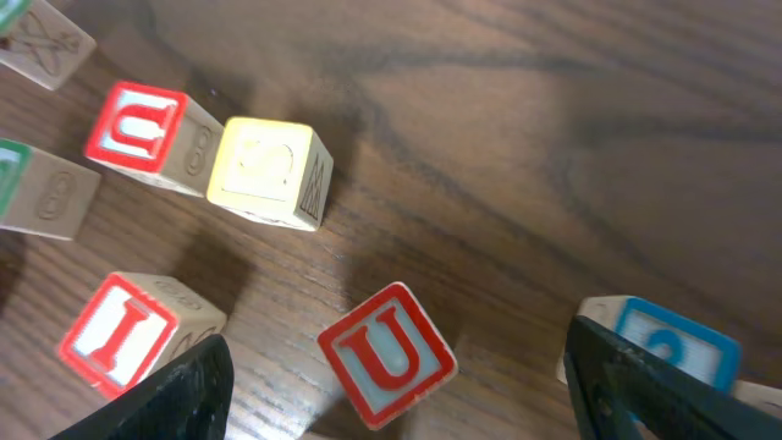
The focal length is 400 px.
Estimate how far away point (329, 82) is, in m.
0.166
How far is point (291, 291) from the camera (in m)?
0.147
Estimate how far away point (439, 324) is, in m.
0.140
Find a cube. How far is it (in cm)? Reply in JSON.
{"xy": [148, 318], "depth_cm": 12.0}
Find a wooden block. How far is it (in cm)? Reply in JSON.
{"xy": [47, 185], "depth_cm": 14.5}
